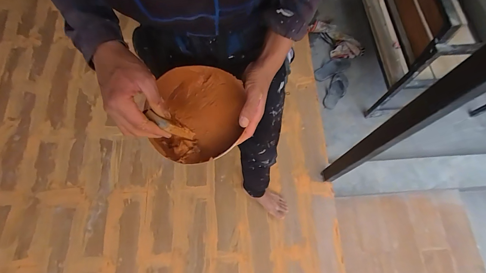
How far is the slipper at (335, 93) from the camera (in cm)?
158.6
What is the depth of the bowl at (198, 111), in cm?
47.8
